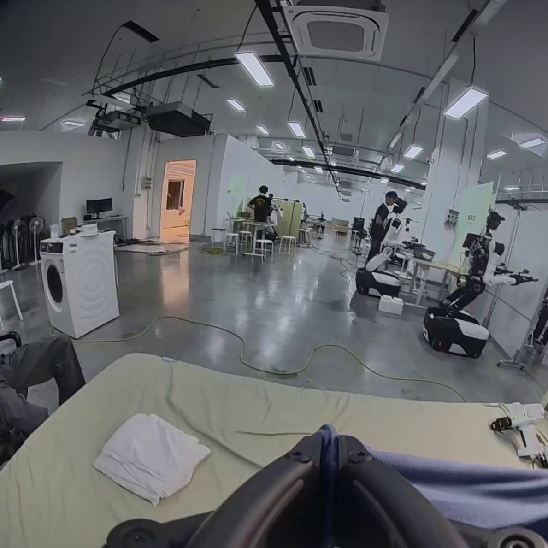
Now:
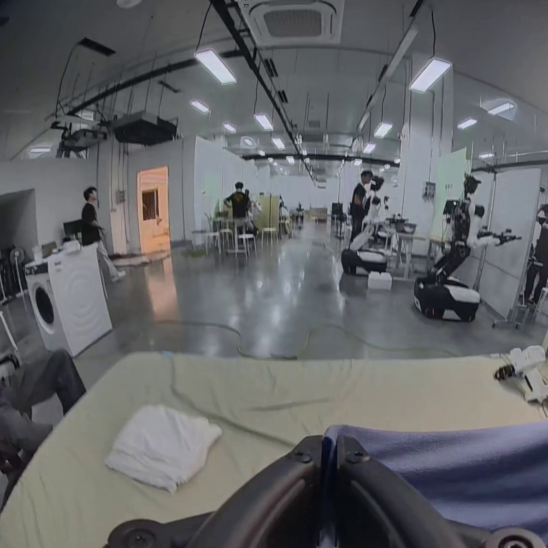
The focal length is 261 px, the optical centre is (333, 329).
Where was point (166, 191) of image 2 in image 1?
[192, 184]
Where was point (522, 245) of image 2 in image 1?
[538, 287]
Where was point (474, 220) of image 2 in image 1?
[492, 257]
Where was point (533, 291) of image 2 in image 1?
[543, 332]
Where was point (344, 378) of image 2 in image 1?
[340, 412]
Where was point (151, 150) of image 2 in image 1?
[182, 142]
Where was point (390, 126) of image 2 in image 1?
[420, 148]
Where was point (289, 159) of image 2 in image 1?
[317, 168]
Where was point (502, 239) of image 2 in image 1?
[518, 279]
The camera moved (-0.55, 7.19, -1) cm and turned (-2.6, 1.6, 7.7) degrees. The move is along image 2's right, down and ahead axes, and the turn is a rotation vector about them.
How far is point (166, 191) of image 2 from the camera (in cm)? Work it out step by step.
Match in image 1: (192, 184)
Lens distortion: too large to triangulate
Depth by eye ≈ 520.3 cm
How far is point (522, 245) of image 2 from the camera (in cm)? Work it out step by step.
Match in image 1: (538, 287)
Lens distortion: too large to triangulate
Depth by eye ≈ 222.4 cm
